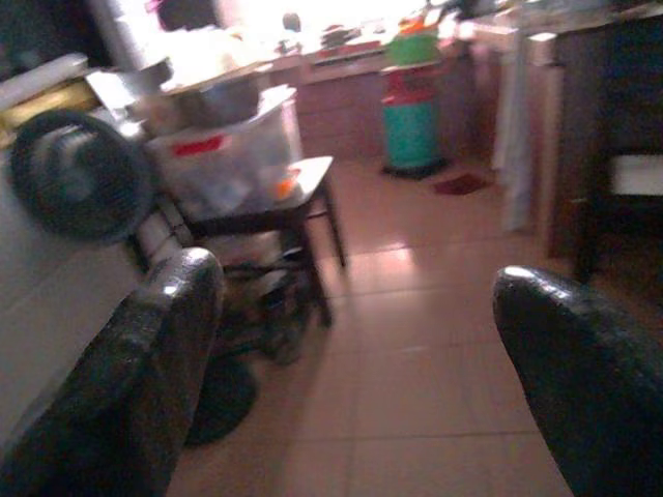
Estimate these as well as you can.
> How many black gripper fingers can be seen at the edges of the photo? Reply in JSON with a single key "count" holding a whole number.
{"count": 2}
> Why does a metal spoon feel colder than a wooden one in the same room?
Metal conducts heat away from your hand faster than wood does.
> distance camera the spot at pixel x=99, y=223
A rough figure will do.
about 0.81 m
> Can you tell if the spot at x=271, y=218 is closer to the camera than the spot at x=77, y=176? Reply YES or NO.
NO
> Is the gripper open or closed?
Open, holding nothing
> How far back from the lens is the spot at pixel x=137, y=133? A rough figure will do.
about 0.83 m
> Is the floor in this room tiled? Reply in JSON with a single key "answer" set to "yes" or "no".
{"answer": "yes"}
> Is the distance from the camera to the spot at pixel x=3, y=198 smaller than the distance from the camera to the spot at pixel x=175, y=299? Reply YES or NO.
NO
